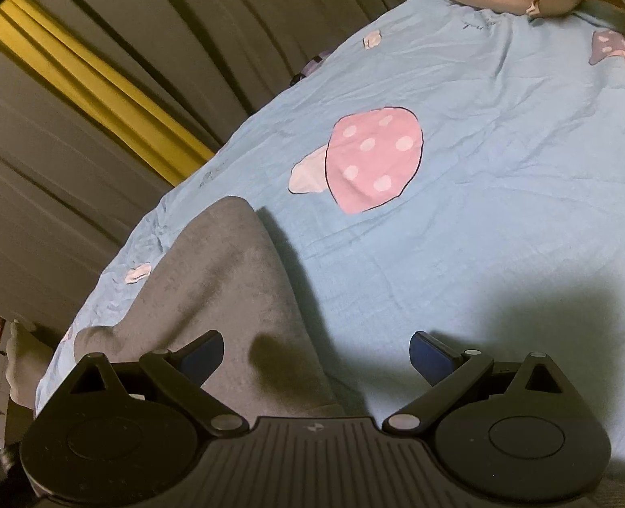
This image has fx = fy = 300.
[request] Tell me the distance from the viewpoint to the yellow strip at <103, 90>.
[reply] 79.2 centimeters
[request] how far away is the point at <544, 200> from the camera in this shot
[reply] 15.4 centimeters
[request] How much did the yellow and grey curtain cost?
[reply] I can't tell what the curtain cost from a photo.
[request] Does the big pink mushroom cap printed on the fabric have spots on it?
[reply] Yes, it has pale spots on it.
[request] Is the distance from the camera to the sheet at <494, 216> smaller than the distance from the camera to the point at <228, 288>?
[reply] yes
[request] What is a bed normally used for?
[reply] Sleeping or resting
